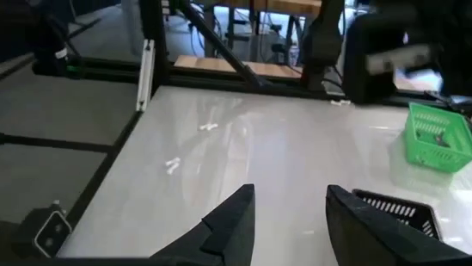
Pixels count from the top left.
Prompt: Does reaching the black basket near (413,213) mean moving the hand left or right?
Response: Going by the photo, right.

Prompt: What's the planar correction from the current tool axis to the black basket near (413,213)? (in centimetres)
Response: You'd move 18.8 cm to the right and 16.1 cm down.

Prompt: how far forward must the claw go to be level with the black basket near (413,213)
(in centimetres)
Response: It's 23.8 cm.

